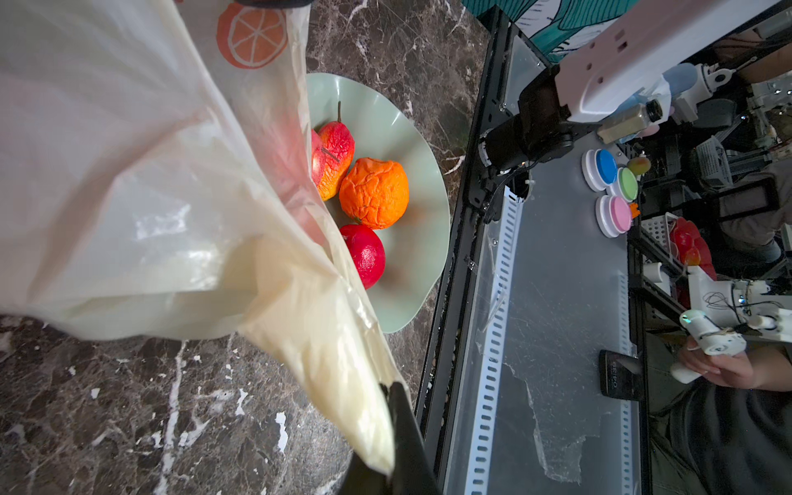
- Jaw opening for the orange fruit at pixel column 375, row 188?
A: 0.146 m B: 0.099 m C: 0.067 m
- C
